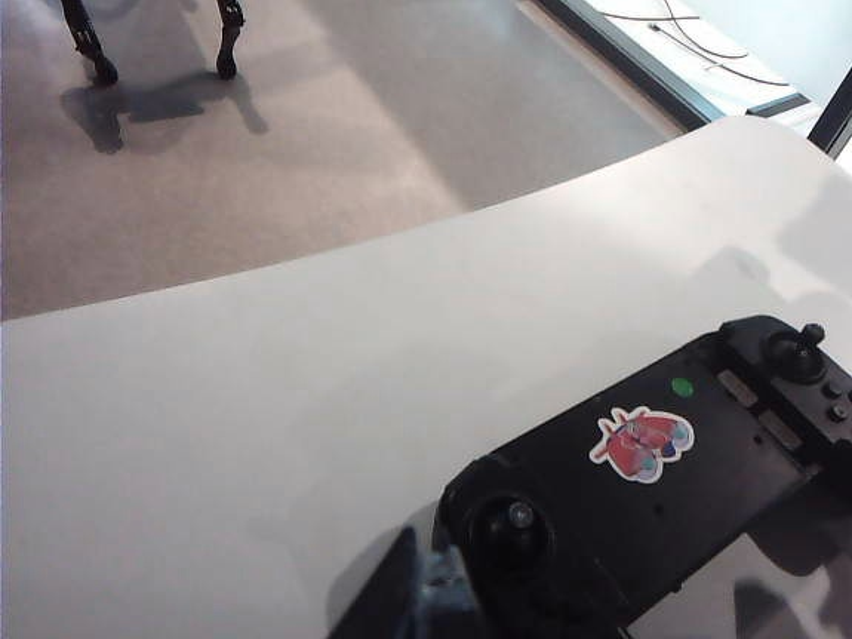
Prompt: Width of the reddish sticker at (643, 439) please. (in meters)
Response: ~0.036 m

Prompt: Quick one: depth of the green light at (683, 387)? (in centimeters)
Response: ~32.1 cm

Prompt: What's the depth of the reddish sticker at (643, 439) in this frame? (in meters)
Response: ~0.297 m

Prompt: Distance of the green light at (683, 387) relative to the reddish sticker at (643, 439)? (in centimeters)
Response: ~3.9 cm

